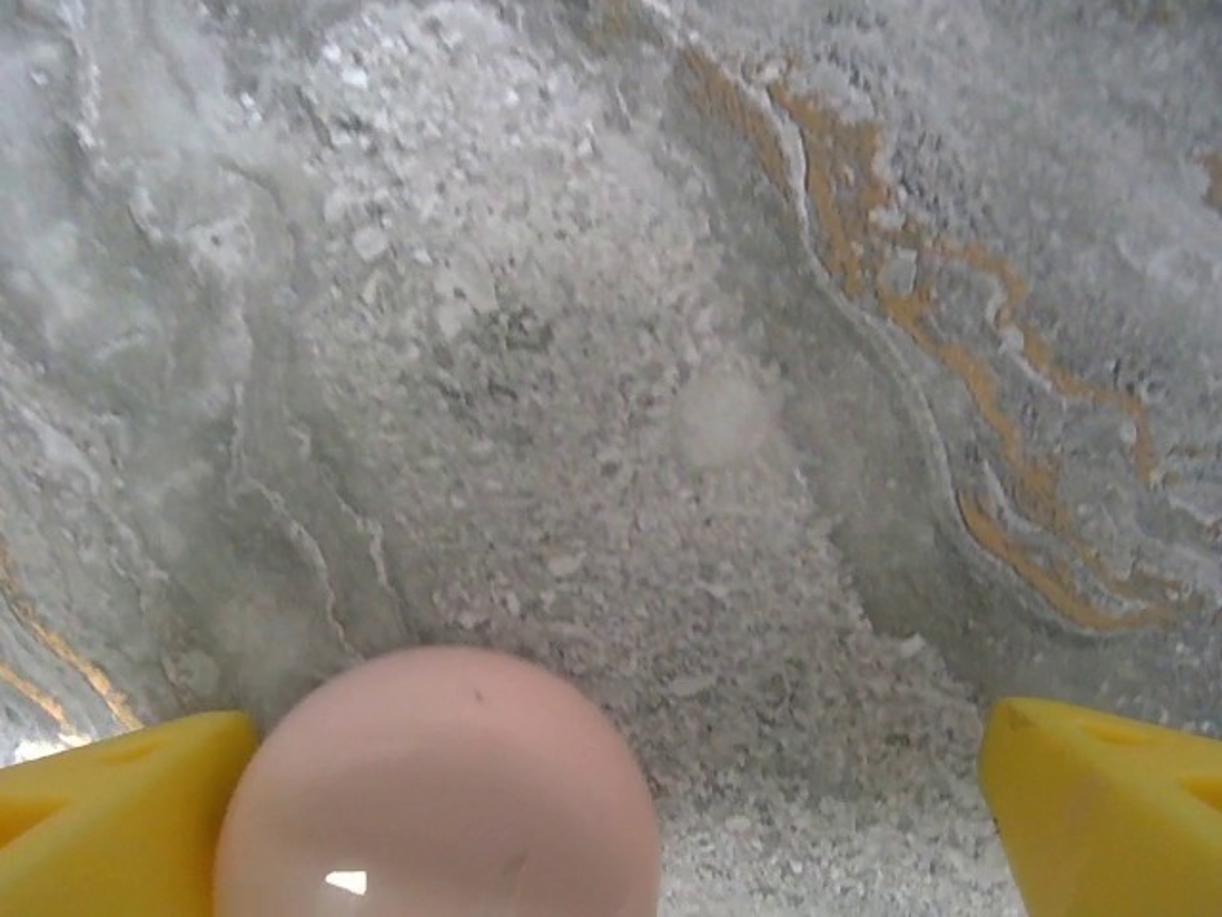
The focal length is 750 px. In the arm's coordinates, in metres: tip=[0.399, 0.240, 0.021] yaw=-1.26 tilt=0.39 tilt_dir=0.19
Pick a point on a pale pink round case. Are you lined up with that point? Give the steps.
Pale pink round case: at (436, 791)
Going straight down, the gripper lands at: (621, 741)
Offset right in the image ~ -0.020 m
Offset up in the image ~ 0.002 m
Image right, in the arm's axes = (cos(yaw), sin(yaw)) = (cos(-1.26), sin(-1.26)) = (0.306, -0.952)
Image up, in the arm's axes = (-sin(yaw), cos(yaw)) = (0.952, 0.306)
Move = offset right * image right + offset up * image up = -0.020 * (0.306, -0.952) + 0.002 * (0.952, 0.306) = (-0.004, 0.020) m
New position = tip + move = (0.399, 0.240) + (-0.004, 0.020) = (0.395, 0.260) m
Distance to move = sqrt((-0.004)**2 + 0.020**2) = 0.02040 m
Lined up (within 0.02 m)? 0.02040 >= 0.02, so no
